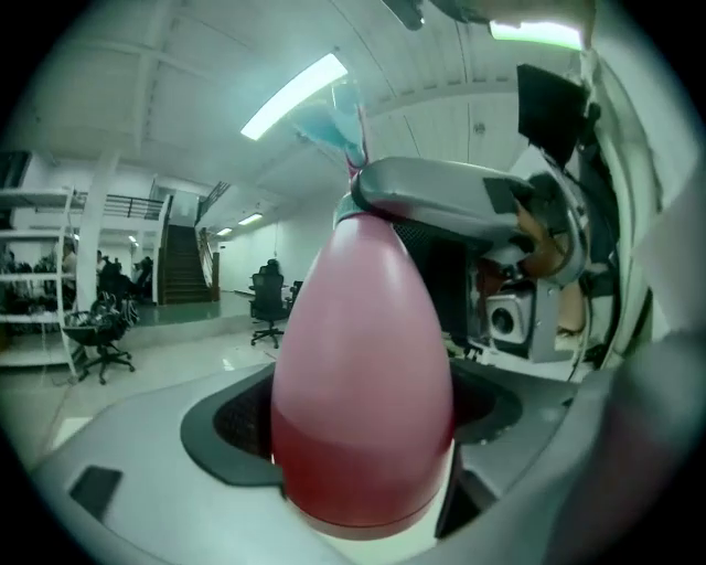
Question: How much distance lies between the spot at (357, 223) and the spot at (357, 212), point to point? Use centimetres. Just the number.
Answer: 1.0

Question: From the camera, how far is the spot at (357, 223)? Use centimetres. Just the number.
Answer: 7.9

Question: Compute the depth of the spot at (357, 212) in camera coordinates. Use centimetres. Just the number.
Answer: 8.5

